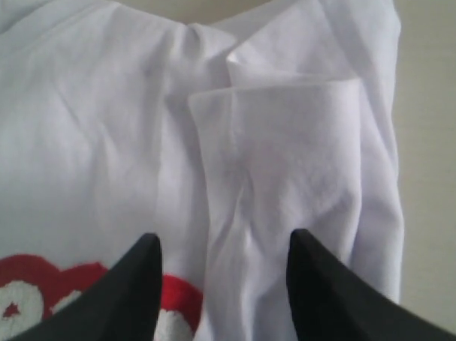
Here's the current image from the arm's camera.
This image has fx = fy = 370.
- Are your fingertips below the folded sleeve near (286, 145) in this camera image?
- yes
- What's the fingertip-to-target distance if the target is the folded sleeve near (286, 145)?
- 5.4 centimetres
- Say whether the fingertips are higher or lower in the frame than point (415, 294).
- higher
